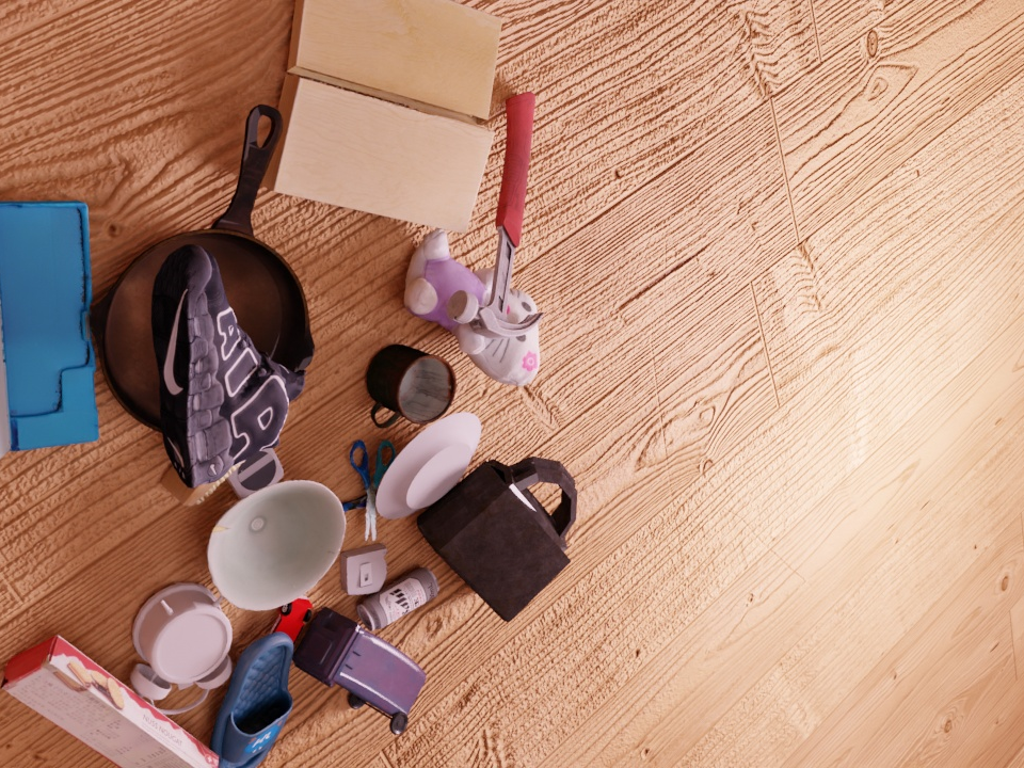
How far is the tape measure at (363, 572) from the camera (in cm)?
125.7
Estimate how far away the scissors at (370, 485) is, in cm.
122.3
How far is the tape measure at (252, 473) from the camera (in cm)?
113.6
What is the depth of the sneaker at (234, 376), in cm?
100.1
